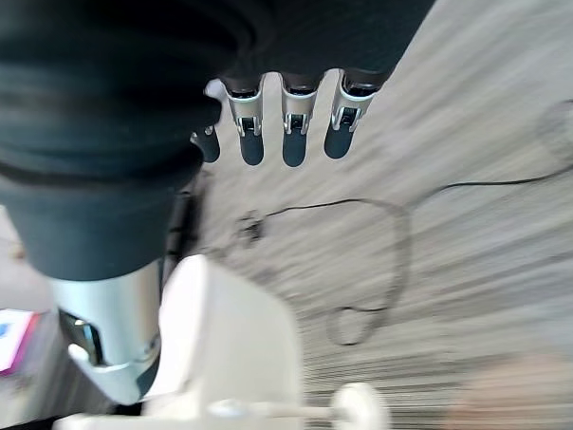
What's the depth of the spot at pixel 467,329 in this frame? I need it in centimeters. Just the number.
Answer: 59.8
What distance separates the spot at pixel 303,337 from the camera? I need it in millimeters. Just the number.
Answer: 901
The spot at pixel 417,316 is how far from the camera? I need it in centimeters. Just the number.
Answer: 68.5
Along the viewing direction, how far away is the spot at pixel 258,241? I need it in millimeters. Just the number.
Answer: 1322
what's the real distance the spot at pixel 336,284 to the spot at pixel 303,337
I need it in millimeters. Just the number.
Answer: 193
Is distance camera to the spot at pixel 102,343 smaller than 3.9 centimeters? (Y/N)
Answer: N
